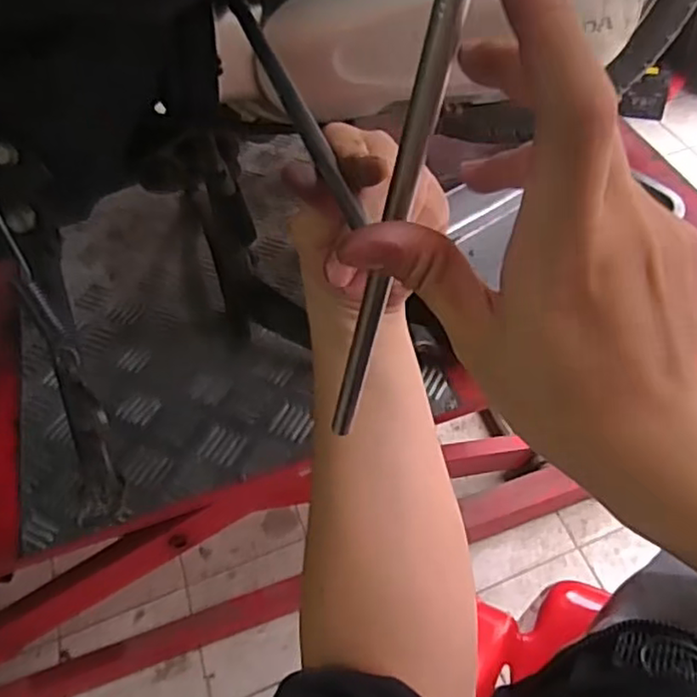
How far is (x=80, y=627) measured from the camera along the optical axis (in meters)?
1.060

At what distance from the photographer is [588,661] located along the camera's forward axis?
36.1cm

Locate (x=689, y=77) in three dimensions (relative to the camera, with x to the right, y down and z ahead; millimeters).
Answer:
(993, -780, 1867)

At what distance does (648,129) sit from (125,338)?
156.3 cm

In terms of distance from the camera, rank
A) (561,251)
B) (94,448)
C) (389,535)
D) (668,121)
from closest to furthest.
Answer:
(561,251), (389,535), (94,448), (668,121)

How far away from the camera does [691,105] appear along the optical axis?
1836mm

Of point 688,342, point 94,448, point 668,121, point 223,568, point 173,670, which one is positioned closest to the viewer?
point 688,342

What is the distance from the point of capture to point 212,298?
759 millimetres

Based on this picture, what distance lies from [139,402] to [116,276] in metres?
0.200

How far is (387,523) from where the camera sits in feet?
1.196

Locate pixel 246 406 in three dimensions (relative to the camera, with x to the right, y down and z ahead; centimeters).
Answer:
(-9.5, 5.8, 65.0)

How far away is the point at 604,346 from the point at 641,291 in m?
0.019

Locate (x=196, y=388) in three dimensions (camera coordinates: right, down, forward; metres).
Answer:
(-0.147, 0.043, 0.676)

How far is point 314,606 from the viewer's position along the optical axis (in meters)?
0.372

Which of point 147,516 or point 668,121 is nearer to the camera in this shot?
point 147,516

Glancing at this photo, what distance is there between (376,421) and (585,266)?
0.213 metres

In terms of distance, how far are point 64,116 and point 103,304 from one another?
0.354 meters

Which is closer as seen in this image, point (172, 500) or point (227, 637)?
point (172, 500)

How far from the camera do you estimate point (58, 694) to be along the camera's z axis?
983 millimetres

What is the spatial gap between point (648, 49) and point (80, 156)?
63.0cm

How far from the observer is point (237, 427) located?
63.6 cm

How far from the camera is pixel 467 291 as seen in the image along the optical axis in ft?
0.711
